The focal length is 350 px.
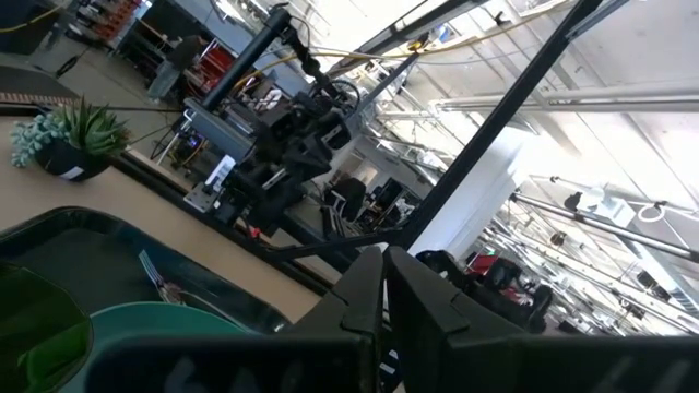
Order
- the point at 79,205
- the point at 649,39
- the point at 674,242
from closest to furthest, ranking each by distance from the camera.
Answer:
the point at 79,205
the point at 649,39
the point at 674,242

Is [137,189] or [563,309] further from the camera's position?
[563,309]

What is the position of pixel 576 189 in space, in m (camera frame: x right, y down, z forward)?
(2.910, -0.136, 4.571)

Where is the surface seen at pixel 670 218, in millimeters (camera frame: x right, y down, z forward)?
(3428, 206, 3777)

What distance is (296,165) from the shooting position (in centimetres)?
57.9

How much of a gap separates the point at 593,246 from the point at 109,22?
7331mm

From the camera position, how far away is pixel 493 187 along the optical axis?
435.0 cm

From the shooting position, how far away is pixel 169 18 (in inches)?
183.72

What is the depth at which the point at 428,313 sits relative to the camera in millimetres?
65

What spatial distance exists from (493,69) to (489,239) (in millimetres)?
2548

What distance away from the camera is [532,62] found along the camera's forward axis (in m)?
0.787

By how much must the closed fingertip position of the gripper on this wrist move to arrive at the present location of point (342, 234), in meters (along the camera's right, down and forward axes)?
(-0.044, 0.093, 1.044)

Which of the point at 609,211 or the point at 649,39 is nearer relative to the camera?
the point at 649,39

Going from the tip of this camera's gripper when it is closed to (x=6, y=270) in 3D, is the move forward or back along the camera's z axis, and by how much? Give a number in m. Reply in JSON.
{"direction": "forward", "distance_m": 0.082}

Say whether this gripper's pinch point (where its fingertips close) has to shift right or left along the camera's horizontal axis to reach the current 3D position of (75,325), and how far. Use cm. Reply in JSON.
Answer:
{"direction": "left", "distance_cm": 16.6}

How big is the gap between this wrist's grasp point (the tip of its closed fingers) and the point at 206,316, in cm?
34.4

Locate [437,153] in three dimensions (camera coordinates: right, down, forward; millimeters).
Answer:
(1216, -668, 5083)

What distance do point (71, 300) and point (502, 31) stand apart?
3.625m

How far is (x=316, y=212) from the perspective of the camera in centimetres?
135.9

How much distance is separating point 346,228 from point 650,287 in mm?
5193

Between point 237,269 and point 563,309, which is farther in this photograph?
point 563,309

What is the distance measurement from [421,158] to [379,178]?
2.298 feet

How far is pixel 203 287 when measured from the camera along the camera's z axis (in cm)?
56.6

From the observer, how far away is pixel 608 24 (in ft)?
8.472

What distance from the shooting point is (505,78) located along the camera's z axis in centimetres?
385.9

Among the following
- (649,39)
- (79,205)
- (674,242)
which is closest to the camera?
(79,205)

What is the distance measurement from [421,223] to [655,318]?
5.499m
